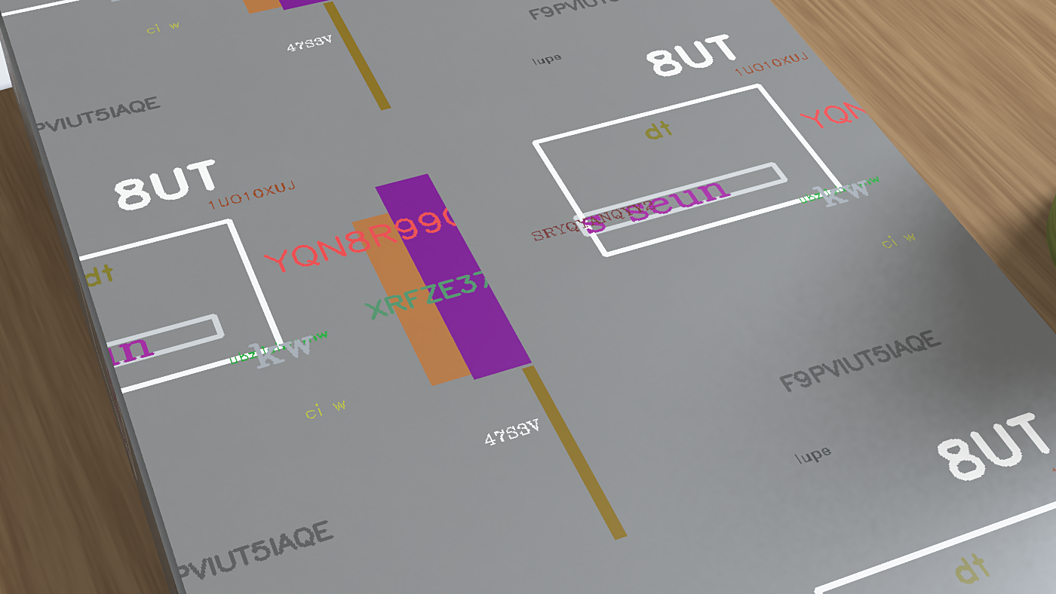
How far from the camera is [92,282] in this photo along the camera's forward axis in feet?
0.902

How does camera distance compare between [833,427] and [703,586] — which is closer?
[703,586]

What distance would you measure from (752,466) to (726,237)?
0.051 metres

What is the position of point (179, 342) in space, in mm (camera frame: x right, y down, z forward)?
(-57, 8, 266)

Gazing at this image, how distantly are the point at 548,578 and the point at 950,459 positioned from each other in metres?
0.068

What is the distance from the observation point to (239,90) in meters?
0.311

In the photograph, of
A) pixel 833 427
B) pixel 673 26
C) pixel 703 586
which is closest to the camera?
pixel 703 586

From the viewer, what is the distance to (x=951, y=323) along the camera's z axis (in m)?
0.274

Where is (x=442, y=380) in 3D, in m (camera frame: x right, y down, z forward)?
(-0.014, 0.014, 0.262)

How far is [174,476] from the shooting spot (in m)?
0.247

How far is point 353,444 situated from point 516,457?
2.6cm

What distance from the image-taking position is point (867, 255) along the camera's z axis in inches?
11.19

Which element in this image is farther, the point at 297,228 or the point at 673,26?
the point at 673,26

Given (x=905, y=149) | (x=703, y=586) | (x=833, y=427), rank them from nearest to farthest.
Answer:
(x=703, y=586) → (x=833, y=427) → (x=905, y=149)

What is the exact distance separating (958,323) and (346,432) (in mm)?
105

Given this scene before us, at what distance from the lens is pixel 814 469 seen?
0.824 ft

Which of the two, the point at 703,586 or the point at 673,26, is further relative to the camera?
the point at 673,26

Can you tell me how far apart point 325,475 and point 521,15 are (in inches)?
4.79

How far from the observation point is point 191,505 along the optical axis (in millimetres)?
243

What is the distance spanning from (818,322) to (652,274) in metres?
0.029

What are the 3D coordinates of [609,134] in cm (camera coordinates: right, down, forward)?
(1.5, -3.1, 30.5)

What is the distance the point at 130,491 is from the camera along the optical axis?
0.286 metres

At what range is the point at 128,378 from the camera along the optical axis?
0.260 m
